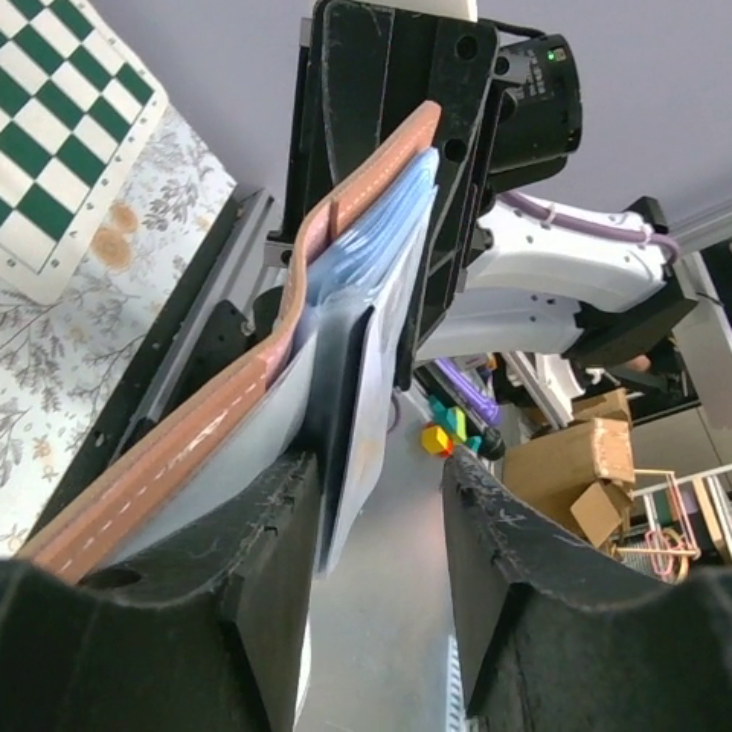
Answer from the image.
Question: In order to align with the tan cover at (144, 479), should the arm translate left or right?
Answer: left

